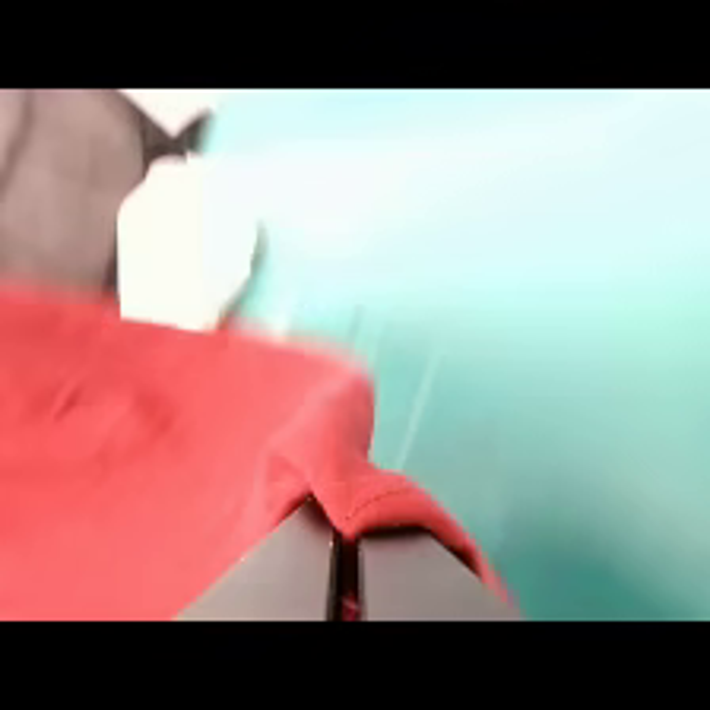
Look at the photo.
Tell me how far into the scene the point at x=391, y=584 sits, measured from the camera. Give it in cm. 11.4 cm
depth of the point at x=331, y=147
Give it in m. 0.820 m
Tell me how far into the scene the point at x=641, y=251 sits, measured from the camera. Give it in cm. 52.5 cm
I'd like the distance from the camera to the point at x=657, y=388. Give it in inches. 19.2 in
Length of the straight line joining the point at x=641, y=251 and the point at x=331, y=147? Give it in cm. 40.5 cm
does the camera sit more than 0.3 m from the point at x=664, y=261 yes
